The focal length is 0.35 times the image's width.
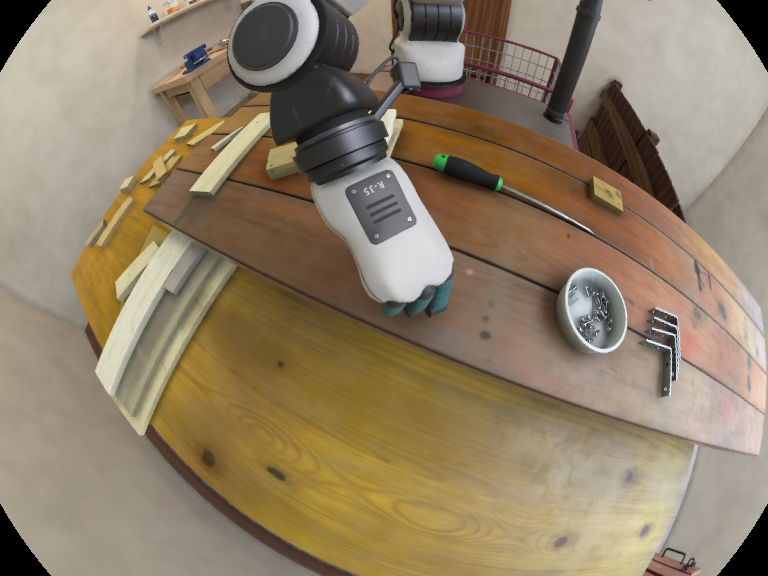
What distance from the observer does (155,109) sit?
3.704 feet

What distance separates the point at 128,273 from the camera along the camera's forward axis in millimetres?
398

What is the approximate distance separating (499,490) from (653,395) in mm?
236

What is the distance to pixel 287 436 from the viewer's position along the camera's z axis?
0.298 metres

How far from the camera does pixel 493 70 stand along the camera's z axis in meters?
0.472

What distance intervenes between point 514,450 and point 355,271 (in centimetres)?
30.5

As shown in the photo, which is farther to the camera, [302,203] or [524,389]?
[302,203]

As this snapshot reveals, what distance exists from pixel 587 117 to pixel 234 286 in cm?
271.0

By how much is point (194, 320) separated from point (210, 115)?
1672 mm

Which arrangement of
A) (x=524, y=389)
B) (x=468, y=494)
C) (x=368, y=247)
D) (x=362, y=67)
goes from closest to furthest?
(x=368, y=247) → (x=524, y=389) → (x=468, y=494) → (x=362, y=67)

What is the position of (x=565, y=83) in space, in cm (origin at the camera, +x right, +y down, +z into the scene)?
(36.7, -41.4, 33.2)

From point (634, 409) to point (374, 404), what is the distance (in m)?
0.330

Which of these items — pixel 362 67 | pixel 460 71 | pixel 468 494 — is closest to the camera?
pixel 468 494

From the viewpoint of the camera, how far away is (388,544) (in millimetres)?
230

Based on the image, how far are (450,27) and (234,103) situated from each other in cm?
245.9

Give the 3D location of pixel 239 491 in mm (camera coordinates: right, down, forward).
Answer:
(-207, 291, 261)

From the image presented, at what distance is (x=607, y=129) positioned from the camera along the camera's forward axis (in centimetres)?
118.1

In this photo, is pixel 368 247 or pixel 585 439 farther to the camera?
pixel 585 439

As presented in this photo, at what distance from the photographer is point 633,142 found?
84.3 centimetres

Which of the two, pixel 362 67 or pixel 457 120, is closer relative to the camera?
pixel 457 120

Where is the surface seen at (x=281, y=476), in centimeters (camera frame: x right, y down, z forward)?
(-13.7, 25.2, 27.4)

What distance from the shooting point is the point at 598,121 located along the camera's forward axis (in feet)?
4.382

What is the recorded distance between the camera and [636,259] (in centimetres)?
26.3
